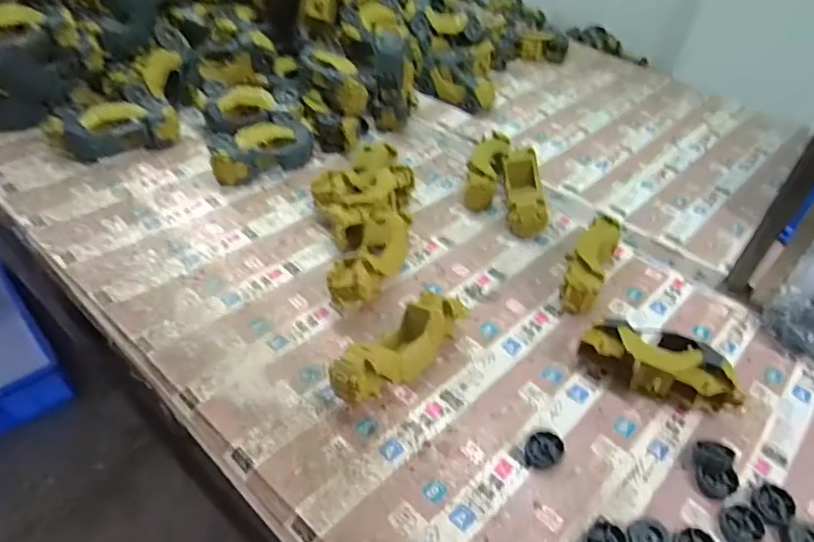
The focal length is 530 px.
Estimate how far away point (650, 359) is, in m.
0.550
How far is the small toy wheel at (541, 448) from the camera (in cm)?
52.7
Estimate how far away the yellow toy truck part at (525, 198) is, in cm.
79.7
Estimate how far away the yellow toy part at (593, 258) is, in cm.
69.8
